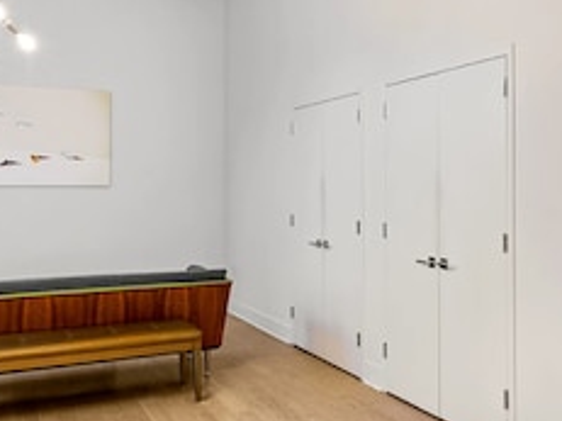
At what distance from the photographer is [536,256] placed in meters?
3.21

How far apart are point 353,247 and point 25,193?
3603mm

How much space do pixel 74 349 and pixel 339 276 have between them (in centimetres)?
192

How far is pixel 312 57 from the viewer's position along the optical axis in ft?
17.9

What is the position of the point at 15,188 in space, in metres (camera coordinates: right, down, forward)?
(-2.46, -0.23, 6.91)

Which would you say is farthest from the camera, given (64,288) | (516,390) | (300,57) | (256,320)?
(256,320)

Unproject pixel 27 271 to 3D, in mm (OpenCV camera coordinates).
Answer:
(-2358, 568, 6972)

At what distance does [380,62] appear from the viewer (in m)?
4.50

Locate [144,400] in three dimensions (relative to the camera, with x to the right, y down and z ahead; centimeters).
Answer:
(-82, 119, 453)

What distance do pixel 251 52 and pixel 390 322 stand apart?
3.40 m

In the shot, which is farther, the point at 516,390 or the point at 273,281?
the point at 273,281

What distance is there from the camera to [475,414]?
364cm

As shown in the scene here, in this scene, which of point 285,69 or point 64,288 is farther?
point 285,69

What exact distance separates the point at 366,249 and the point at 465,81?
5.04 feet

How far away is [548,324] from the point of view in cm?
315

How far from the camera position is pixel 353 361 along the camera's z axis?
4.92 metres

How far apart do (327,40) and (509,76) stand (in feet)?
7.01

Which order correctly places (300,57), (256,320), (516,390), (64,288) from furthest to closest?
(256,320)
(300,57)
(64,288)
(516,390)

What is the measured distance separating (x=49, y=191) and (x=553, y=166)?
5.26m

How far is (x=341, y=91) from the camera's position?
5008 millimetres

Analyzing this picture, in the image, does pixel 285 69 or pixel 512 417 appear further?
pixel 285 69

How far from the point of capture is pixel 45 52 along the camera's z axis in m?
6.90

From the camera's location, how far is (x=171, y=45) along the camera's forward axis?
736cm
